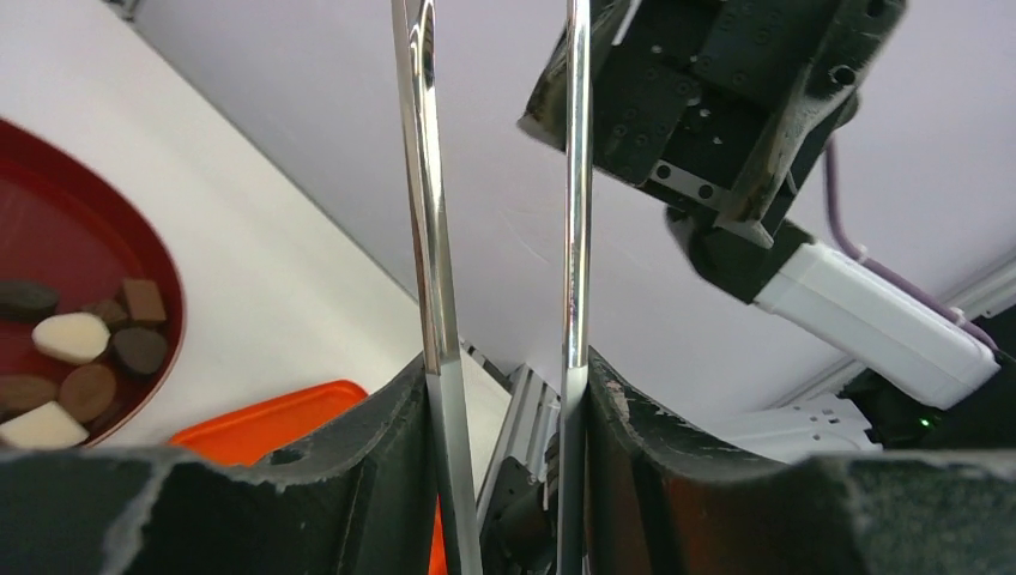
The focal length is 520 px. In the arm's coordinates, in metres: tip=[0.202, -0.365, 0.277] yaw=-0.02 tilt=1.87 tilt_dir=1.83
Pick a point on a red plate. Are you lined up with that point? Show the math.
Red plate: at (79, 242)
Where the gripper would land if lowered vertically: below the picture
Offset right in the picture ≈ -0.195 m
Offset up in the picture ≈ 0.223 m
Picture right, in the arm's axes = (cos(yaw), sin(yaw)) = (cos(-0.02), sin(-0.02)) = (1.000, -0.020)
Picture up, in the arm's axes = (-sin(yaw), cos(yaw)) = (0.020, 1.000)
Move = offset right × picture right + offset up × picture up = -0.195 × (1.000, -0.020) + 0.223 × (0.020, 1.000) = (-0.191, 0.227) m
New position = tip + move = (0.202, -0.365) + (-0.191, 0.227) = (0.011, -0.138) m
Length of the move = √((-0.191)² + 0.227²) = 0.297 m
Lined up (within 0.02 m)? 0.297 ≥ 0.02, so no
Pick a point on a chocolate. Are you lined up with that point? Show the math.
Chocolate: at (30, 300)
Where the gripper would land if lowered vertically: below the picture
Offset right in the picture ≈ -0.172 m
Offset up in the picture ≈ 0.149 m
Picture right, in the arm's axes = (cos(yaw), sin(yaw)) = (cos(-0.02), sin(-0.02)) = (1.000, -0.020)
Picture up, in the arm's axes = (-sin(yaw), cos(yaw)) = (0.020, 1.000)
Move = offset right × picture right + offset up × picture up = -0.172 × (1.000, -0.020) + 0.149 × (0.020, 1.000) = (-0.169, 0.152) m
New position = tip + move = (0.202, -0.365) + (-0.169, 0.152) = (0.033, -0.213) m
Length of the move = √((-0.169)² + 0.152²) = 0.227 m
Lined up (within 0.02 m)? 0.227 ≥ 0.02, so no
